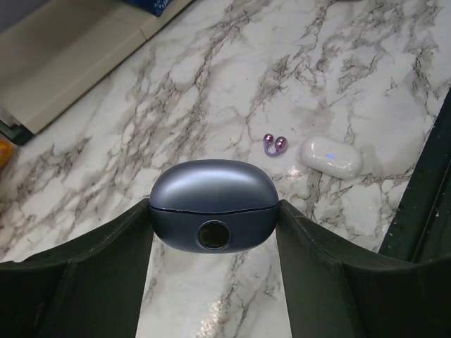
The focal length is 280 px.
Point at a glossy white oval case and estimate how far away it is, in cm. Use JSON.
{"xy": [334, 158], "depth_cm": 29.1}
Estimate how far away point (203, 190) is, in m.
0.12
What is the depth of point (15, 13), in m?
0.51
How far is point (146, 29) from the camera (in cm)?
45.2
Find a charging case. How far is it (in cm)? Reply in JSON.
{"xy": [212, 205], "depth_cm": 12.4}
